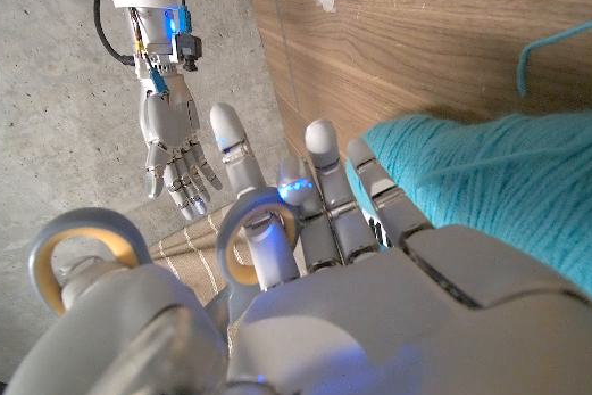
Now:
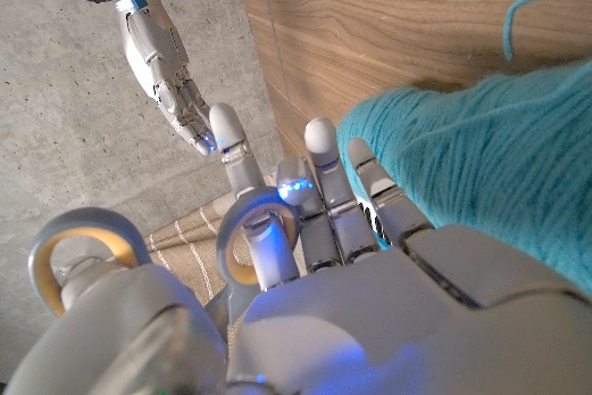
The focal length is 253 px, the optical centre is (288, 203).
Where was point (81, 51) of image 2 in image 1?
[98, 65]
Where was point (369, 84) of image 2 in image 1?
[382, 105]
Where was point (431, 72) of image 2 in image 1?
[445, 99]
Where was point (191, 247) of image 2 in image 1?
[200, 255]
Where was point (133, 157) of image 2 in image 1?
[145, 166]
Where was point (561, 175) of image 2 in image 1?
[578, 223]
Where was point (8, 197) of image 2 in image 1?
[24, 204]
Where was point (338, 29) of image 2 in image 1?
[351, 51]
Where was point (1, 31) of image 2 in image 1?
[24, 46]
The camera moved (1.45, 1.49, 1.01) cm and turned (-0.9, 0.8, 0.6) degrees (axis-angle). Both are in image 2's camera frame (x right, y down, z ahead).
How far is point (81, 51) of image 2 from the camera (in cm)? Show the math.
Same point in image 1: (98, 65)
Lens distortion: small, but non-square pixels can throw off triangulation
Depth by eye ≈ 65.5 cm
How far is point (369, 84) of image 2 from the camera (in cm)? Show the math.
Same point in image 1: (382, 105)
Lens distortion: small, but non-square pixels can throw off triangulation
Depth by eye ≈ 34.2 cm
